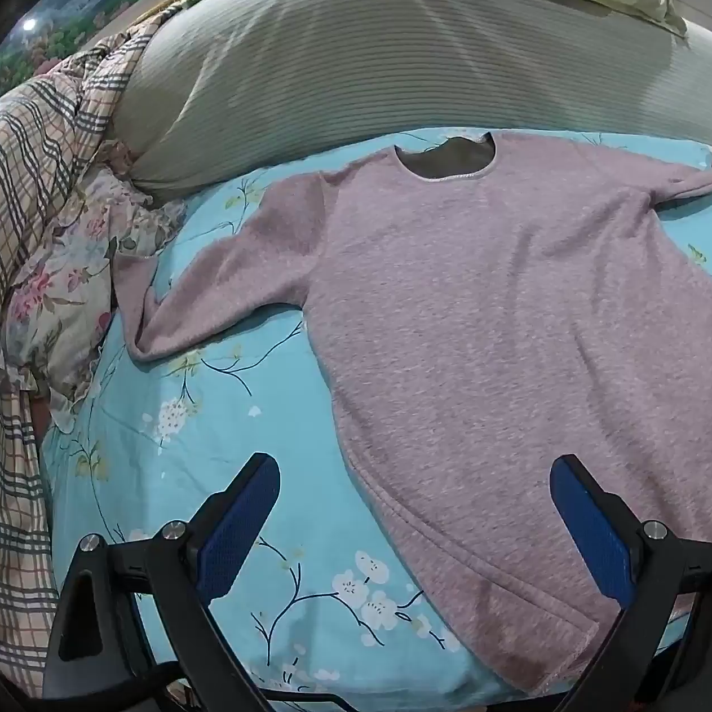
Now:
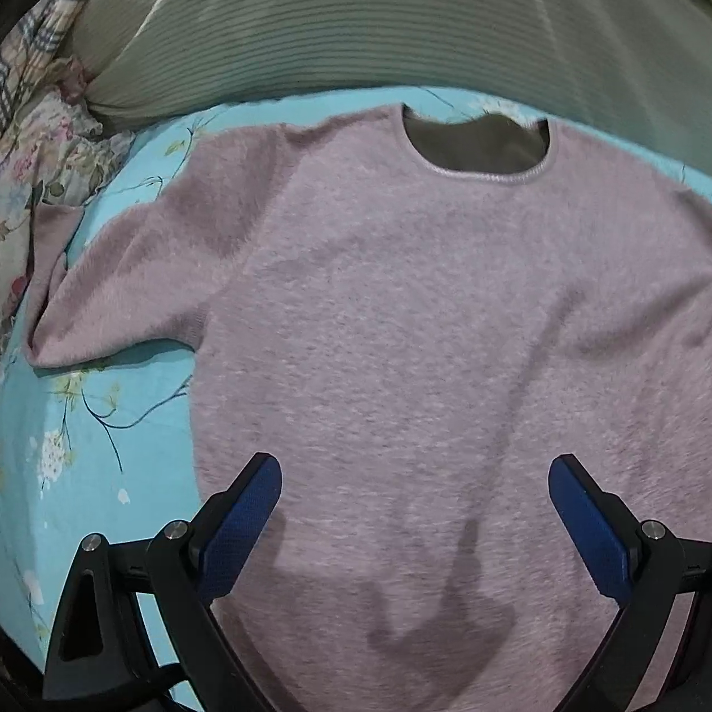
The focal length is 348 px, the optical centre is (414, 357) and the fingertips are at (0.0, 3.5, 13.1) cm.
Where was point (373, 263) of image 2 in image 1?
[407, 237]
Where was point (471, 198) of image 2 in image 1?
[455, 191]
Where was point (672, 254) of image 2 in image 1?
[596, 189]
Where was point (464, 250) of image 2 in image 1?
[459, 219]
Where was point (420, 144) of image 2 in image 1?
[413, 168]
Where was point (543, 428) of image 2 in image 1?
[535, 294]
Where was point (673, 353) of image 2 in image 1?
[613, 244]
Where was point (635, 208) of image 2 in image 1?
[564, 170]
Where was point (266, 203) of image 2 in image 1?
[325, 219]
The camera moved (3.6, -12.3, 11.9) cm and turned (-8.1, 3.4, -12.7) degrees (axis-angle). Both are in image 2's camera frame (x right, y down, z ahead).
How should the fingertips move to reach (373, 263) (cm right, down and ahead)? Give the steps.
Match in image 1: (407, 237)
Lens distortion: too large to triangulate
Depth ≈ 23.0 cm
Right of the camera ≈ -2.7 cm
Down from the camera ≈ -6.4 cm
From the fingertips = (right, down, depth) − fingertips = (-2.7, -6.4, 23.0) − (0.0, 3.5, 13.1) = (-2.7, -9.9, 9.9) cm
Between the fingers? no
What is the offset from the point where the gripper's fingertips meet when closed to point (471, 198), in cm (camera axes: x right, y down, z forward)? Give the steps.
Match in image 1: (455, 191)
Lens distortion: too large to triangulate
Depth ≈ 25.0 cm
Right of the camera ≈ 4.5 cm
Down from the camera ≈ -12.4 cm
From the fingertips = (right, down, depth) − fingertips = (4.5, -12.4, 25.0) − (0.0, 3.5, 13.1) = (4.5, -15.9, 11.9) cm
Between the fingers? no
